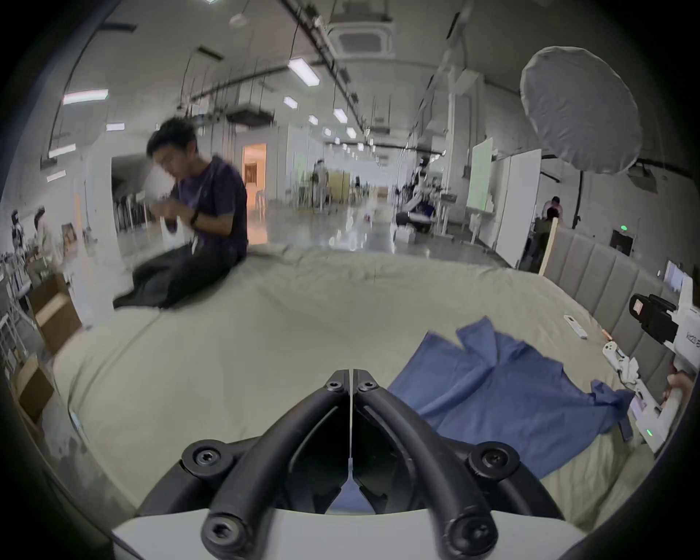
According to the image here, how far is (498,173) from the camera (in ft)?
9.54

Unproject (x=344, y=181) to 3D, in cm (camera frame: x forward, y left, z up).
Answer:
(624.5, 17.9, 322.5)

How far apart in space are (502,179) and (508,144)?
133.20 inches

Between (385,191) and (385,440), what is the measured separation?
23.082 feet

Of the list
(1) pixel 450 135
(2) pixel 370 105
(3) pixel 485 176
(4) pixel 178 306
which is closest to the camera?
(4) pixel 178 306

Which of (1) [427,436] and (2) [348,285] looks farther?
(2) [348,285]

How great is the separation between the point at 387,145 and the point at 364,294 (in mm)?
7164

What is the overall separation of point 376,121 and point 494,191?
4.92 m

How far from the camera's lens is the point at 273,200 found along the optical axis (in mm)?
6463

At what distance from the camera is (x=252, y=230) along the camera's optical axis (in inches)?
141.95

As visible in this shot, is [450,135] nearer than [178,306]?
No

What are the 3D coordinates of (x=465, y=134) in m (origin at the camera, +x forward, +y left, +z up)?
(4.282, -3.238, 4.112)

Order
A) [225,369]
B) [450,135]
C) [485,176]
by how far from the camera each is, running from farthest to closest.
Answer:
[450,135], [485,176], [225,369]

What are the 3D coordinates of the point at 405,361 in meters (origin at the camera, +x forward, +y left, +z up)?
(0.398, -0.115, -0.166)

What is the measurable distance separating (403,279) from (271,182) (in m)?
7.03

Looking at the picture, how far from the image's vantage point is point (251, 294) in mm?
593

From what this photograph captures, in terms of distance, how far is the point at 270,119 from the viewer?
5287mm

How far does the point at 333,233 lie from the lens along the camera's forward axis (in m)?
3.52

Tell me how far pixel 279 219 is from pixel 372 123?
189.81 inches

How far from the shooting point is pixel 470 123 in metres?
4.11

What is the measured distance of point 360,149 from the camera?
20.090 ft

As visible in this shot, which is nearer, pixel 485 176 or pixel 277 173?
pixel 485 176

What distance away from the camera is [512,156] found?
2.32m
